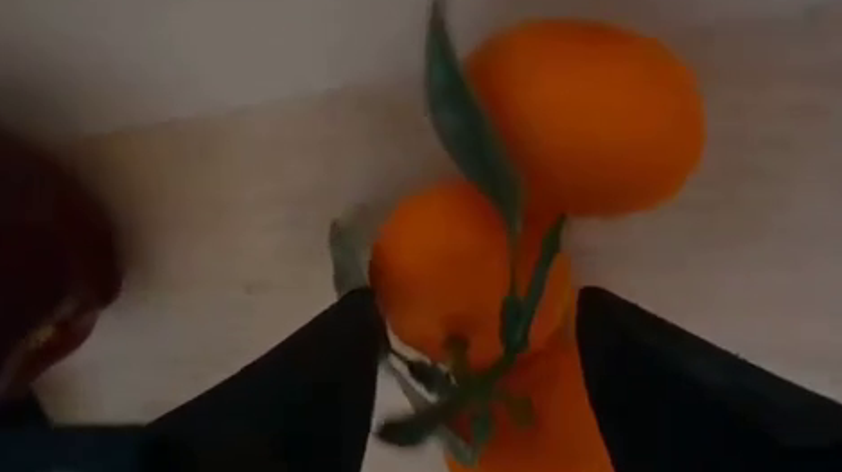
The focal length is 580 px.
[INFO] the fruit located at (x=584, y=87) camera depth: 3 inches
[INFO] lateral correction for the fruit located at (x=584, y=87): right
